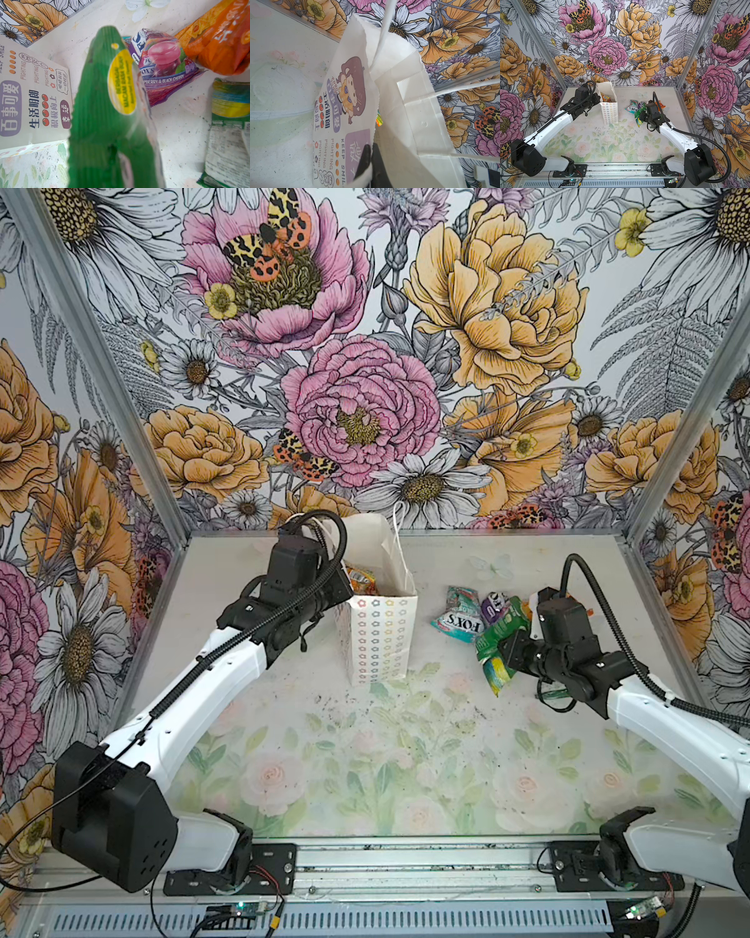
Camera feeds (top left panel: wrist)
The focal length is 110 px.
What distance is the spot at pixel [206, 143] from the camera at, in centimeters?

17.5 cm

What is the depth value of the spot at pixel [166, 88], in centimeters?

16.6 cm

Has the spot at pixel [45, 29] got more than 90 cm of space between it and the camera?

No

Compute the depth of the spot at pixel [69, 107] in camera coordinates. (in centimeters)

27.3 cm

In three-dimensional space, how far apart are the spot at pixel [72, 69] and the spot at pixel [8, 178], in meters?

0.456 m

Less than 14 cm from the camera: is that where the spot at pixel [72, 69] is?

No

